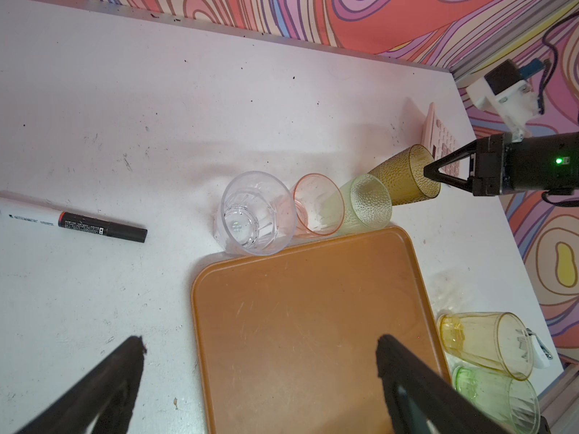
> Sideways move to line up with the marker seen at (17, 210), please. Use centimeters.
23.1 centimeters left
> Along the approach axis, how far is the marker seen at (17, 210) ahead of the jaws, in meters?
0.153 meters
